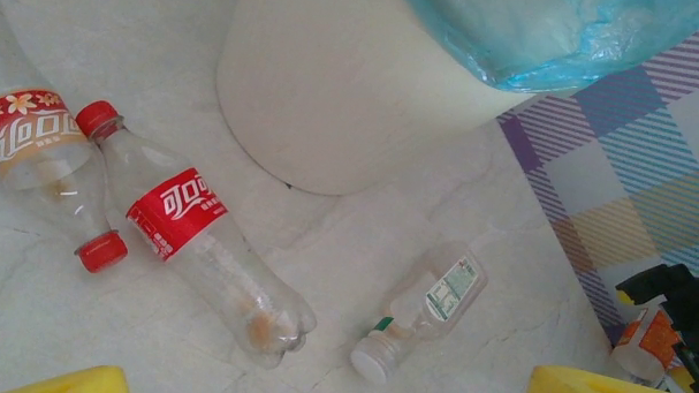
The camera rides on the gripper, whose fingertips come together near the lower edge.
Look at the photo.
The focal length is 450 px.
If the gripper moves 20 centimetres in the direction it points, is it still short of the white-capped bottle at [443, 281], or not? yes
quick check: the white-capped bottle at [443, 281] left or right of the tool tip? right
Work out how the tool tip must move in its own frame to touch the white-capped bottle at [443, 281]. 11.3 centimetres right, then 16.7 centimetres down, then 28.9 centimetres forward
